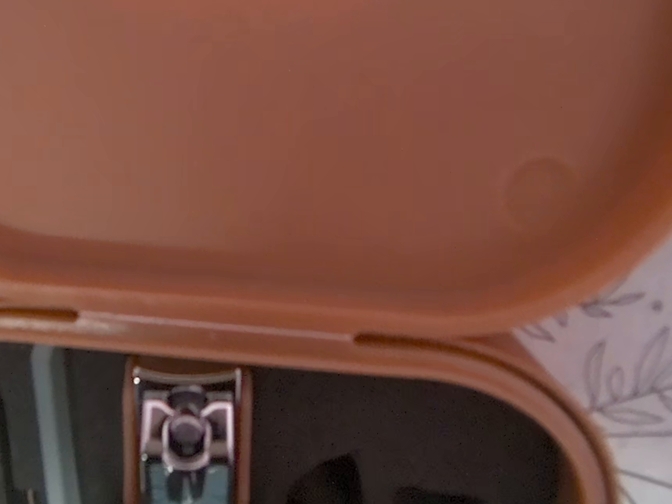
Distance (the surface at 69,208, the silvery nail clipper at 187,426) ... 0.034 m
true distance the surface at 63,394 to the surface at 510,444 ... 0.066 m
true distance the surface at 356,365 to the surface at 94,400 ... 0.041 m
